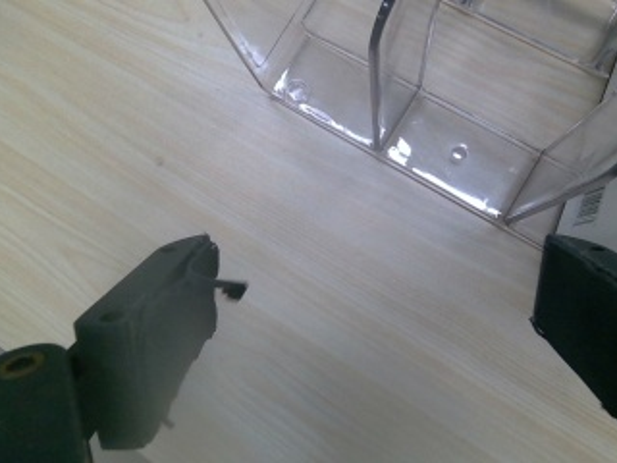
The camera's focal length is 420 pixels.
What distance separates pixel (x=481, y=54) from the camera in cm? Digits only.
=> 23.2
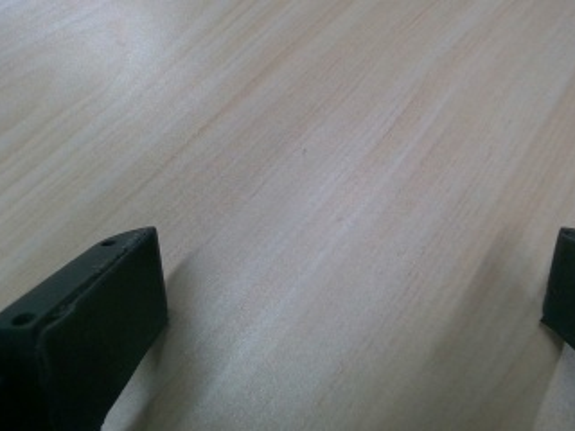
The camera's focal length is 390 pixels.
What distance separates pixel (x=398, y=334) from the camera in cm? Digits only.
=> 9.4
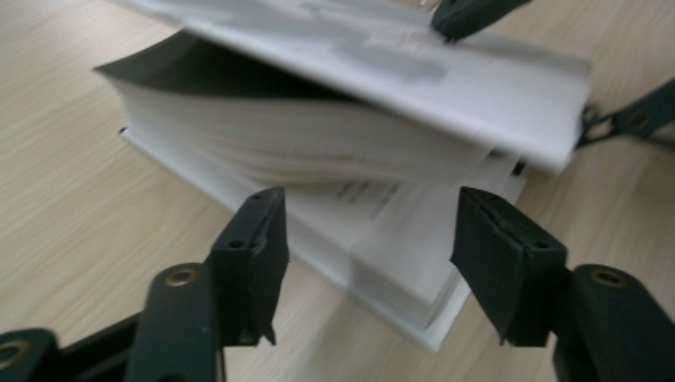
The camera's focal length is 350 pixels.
What distance separates pixel (x=78, y=312) from the camera in cm? Digits only.
=> 15.6
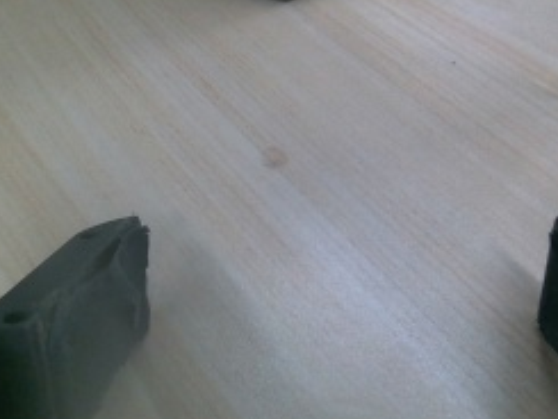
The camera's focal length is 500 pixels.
What distance separates pixel (x=547, y=376) from the camera in cm? Digits only.
=> 9.3
